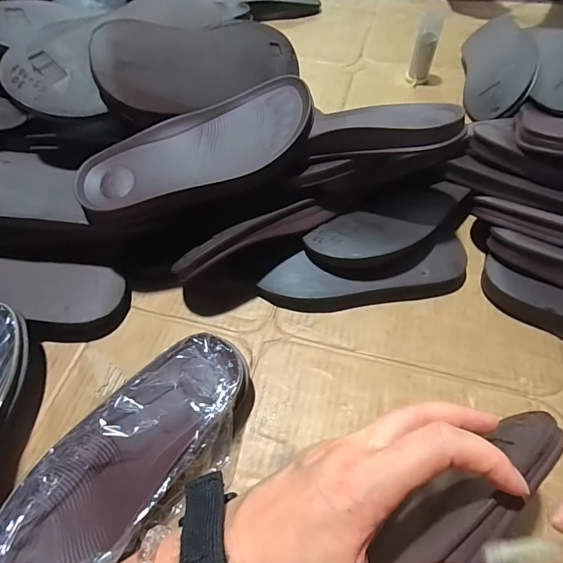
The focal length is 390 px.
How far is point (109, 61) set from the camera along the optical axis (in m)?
0.301

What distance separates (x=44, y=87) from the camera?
311 millimetres

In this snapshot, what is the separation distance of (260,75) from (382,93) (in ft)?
0.813

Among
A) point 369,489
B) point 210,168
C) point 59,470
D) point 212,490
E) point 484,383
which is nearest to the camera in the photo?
point 369,489

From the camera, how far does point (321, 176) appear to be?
1.110 ft

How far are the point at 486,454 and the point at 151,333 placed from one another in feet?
0.857

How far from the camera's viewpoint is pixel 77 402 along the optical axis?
0.306m

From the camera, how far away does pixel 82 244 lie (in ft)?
1.092

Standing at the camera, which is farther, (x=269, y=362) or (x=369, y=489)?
(x=269, y=362)

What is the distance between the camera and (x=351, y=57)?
61.3cm

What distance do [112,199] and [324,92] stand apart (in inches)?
14.37

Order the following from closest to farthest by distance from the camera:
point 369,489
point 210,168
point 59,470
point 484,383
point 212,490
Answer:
point 369,489 → point 212,490 → point 59,470 → point 484,383 → point 210,168

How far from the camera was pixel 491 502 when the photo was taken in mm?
182

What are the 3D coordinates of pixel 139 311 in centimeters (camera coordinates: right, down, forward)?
(-12.7, 2.7, 35.0)

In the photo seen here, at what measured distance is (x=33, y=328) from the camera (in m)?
0.324

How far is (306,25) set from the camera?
0.691m

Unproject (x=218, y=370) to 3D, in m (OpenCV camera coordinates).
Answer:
(-0.044, 0.062, 0.275)

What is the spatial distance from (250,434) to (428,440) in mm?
148

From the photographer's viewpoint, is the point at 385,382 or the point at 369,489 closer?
the point at 369,489

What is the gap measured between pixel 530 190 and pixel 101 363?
42.3 cm

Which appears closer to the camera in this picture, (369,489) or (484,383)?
(369,489)

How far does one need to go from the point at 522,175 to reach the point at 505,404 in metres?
0.221

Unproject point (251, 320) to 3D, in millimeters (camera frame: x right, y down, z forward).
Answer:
(-26, 34, 343)
